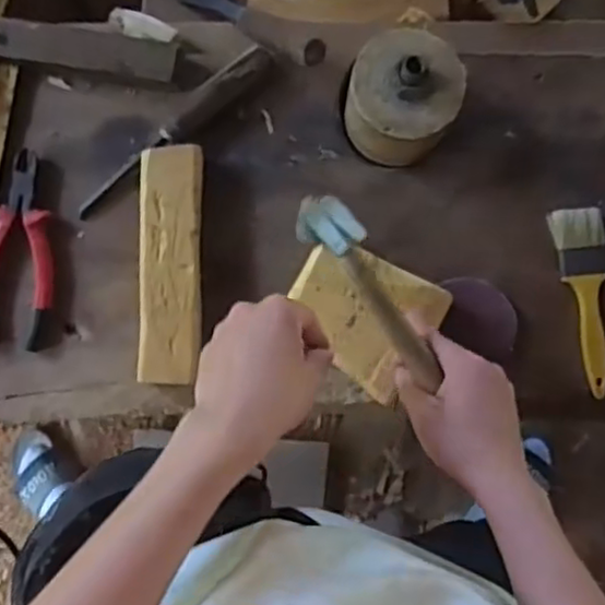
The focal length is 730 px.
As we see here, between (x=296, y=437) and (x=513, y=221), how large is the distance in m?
0.792

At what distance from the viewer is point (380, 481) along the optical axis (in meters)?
1.414

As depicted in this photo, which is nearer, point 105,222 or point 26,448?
point 105,222

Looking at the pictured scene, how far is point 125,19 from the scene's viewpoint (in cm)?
72.9

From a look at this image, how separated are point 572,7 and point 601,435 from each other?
83.3cm

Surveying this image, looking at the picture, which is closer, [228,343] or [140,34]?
[228,343]

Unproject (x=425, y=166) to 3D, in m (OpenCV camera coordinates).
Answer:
(0.120, -0.132, 0.721)

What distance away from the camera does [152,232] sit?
0.668 metres

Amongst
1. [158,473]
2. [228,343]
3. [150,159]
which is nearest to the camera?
[158,473]

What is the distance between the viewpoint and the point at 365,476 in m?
1.414

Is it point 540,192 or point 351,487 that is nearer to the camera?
point 540,192

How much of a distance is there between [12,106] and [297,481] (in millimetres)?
899

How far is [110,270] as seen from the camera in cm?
71.1

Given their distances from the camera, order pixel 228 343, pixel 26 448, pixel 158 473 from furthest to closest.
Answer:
pixel 26 448, pixel 228 343, pixel 158 473

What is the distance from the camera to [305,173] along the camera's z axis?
2.357 ft

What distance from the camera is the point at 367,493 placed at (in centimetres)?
140.8

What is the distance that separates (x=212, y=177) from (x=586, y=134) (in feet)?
1.211

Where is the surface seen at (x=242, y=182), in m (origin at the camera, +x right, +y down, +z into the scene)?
(-0.058, -0.116, 0.716)

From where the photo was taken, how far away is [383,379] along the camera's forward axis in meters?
0.647

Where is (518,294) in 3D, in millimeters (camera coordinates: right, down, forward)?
(211, -8, 718)

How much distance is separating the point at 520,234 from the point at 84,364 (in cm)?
43.6

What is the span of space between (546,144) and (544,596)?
437 mm

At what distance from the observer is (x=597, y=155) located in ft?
2.372
